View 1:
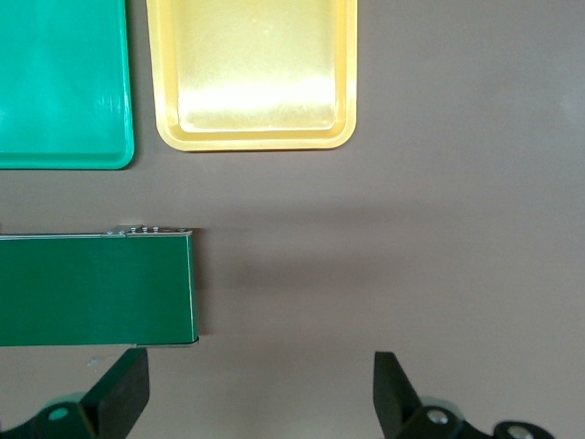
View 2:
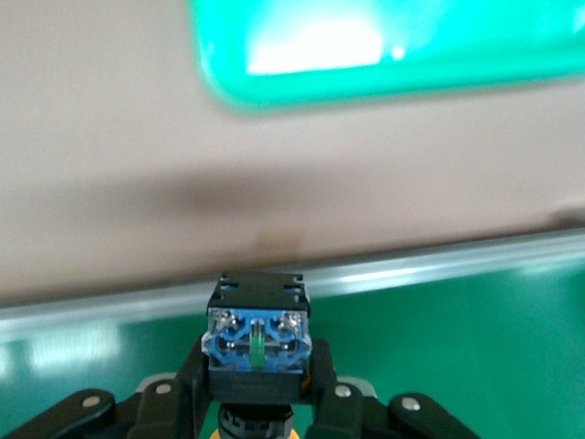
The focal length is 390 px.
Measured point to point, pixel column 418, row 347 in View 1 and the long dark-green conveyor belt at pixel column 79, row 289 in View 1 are 50.1 centimetres apart.
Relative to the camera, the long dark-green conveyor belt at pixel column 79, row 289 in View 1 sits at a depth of 50.1 centimetres.
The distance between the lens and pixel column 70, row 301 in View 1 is 50.4 centimetres.
